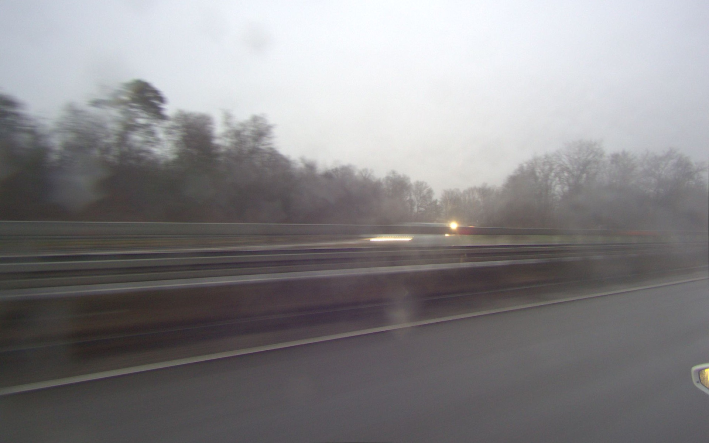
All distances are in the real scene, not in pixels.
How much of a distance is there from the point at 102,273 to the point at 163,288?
115 cm

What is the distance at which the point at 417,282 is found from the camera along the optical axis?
305 inches

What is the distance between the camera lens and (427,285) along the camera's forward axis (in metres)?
7.60

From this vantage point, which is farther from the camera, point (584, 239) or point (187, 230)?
point (584, 239)

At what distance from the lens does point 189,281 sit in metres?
6.12

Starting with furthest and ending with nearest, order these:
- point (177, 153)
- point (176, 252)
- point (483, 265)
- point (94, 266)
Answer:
point (177, 153)
point (483, 265)
point (176, 252)
point (94, 266)

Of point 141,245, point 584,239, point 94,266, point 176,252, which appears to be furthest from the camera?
point 584,239

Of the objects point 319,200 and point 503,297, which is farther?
point 319,200

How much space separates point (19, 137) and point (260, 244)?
91.8 ft

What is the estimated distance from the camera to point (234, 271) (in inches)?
232

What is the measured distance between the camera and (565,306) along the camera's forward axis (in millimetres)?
6750

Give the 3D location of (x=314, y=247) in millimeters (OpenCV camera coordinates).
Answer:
(-874, 450, 7367)

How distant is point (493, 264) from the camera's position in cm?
1083

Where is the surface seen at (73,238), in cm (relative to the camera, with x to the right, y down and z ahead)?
(-391, 19, 502)

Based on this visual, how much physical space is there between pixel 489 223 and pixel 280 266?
5.69 m

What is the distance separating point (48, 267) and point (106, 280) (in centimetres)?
67

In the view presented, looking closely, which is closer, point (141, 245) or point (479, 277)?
point (141, 245)

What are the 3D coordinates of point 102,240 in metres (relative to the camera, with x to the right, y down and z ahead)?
(-3.62, 0.22, 5.16)

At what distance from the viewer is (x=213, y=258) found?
570cm

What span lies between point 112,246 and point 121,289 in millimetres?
804

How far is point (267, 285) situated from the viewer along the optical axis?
22.8 feet

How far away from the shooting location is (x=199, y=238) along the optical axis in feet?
19.2

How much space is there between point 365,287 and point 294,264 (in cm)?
149
